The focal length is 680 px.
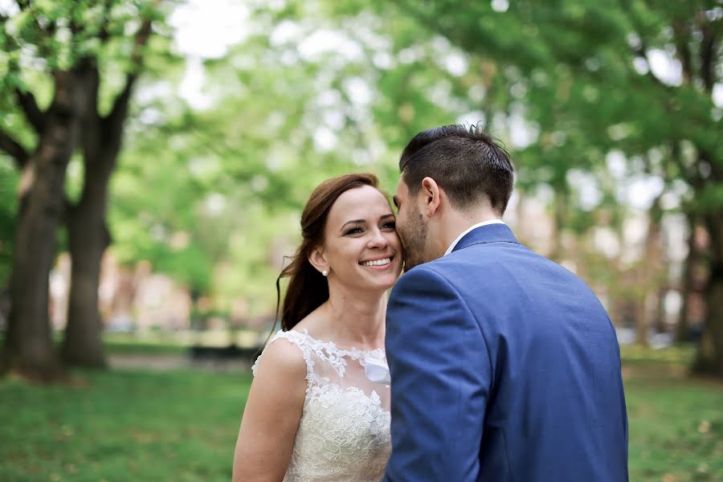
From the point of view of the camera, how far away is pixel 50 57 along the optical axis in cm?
580

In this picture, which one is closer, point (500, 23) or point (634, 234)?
point (500, 23)

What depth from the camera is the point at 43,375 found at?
42.5 feet

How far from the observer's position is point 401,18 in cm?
1919

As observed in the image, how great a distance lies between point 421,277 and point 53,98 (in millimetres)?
12005

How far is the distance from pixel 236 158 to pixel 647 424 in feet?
43.0

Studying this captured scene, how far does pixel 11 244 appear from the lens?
21375 mm

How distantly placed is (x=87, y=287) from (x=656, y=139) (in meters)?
13.6

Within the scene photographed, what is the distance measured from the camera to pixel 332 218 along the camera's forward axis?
130 inches

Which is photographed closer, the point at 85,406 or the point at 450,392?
the point at 450,392

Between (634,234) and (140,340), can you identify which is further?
(634,234)

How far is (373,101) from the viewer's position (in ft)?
71.3

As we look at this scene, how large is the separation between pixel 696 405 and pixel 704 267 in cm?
989

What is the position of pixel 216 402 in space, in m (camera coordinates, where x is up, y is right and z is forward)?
(-3.09, -2.78, 13.09)

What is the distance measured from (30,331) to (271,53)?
10.7 metres

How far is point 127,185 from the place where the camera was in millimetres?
29734

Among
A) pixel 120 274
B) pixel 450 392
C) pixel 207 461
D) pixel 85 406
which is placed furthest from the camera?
pixel 120 274

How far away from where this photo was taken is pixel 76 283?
16.8 m

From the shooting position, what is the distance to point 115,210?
106 feet

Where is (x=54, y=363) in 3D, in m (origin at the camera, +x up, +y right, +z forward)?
(-2.38, -5.97, 13.27)

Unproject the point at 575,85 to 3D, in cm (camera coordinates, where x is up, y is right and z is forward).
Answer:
(333, 459, 1464)

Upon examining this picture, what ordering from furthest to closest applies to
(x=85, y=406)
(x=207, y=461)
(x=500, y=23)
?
(x=500, y=23), (x=85, y=406), (x=207, y=461)

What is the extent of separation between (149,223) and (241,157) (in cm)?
2055
